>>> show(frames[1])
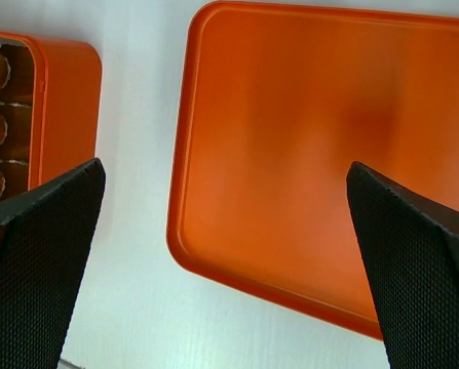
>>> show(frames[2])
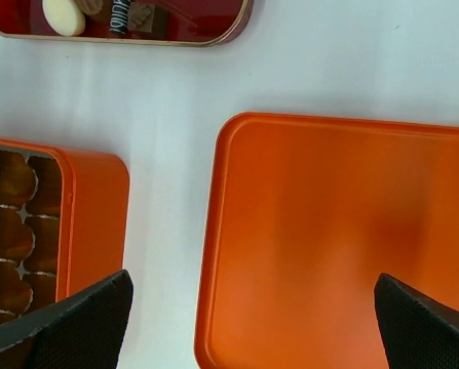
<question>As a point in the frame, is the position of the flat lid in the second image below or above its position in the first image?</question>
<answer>below</answer>
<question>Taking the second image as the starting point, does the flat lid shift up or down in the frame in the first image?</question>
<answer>up</answer>
